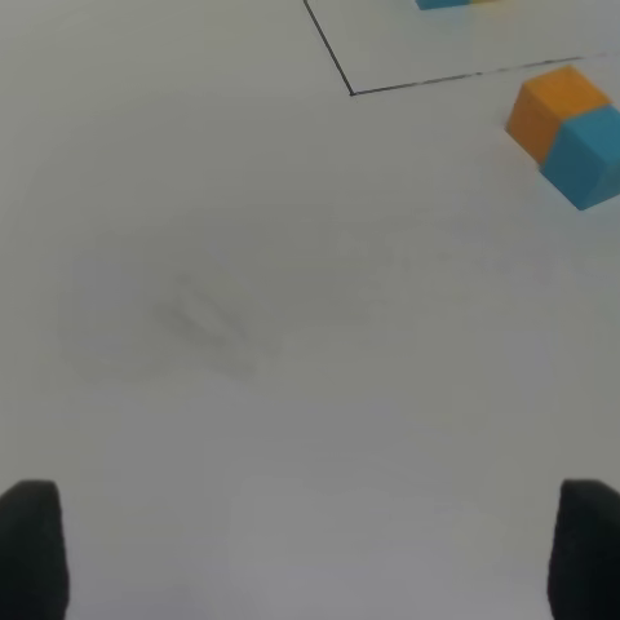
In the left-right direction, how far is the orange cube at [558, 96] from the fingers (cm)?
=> Right 16 cm.
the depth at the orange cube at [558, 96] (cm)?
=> ~47 cm.
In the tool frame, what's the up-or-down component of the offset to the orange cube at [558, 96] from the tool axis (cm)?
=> Up 1 cm.
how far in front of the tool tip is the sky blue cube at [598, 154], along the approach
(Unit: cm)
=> ~34 cm.
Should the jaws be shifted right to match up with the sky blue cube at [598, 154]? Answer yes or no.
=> Yes.
